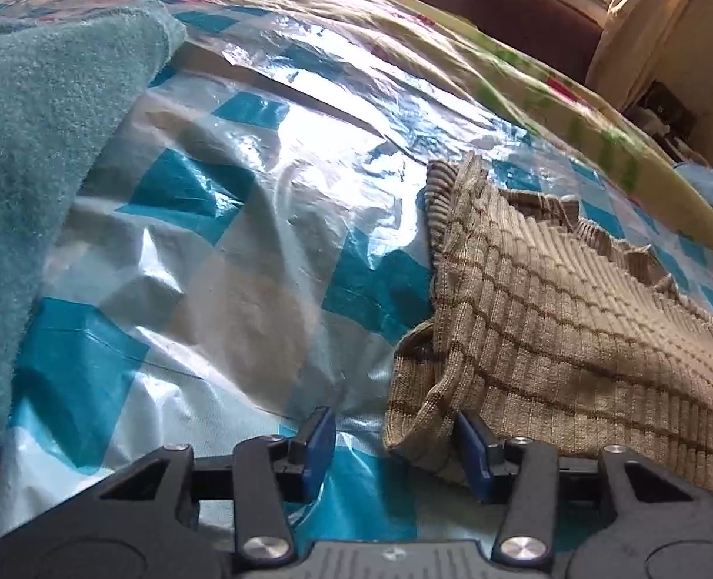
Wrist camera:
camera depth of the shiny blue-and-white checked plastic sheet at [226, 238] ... 19 cm
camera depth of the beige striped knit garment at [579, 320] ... 23 cm
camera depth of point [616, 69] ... 154 cm
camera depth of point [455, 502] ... 15 cm
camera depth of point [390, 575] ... 5 cm
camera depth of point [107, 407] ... 12 cm
